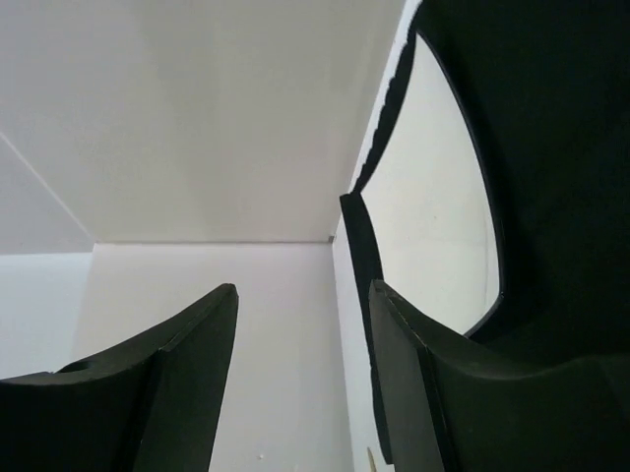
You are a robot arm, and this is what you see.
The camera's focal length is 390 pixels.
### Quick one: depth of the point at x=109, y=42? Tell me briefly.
The range from the camera to the point at x=109, y=42 is 0.438 metres.

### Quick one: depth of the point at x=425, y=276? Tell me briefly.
The range from the camera to the point at x=425, y=276 is 0.320 metres.

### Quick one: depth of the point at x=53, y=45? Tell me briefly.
The range from the camera to the point at x=53, y=45 is 0.435 metres.

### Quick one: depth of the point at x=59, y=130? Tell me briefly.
The range from the camera to the point at x=59, y=130 is 0.549 metres.

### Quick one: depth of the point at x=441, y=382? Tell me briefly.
The range from the camera to the point at x=441, y=382 is 0.064 metres.

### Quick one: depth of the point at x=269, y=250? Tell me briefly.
The range from the camera to the point at x=269, y=250 is 0.938 metres.

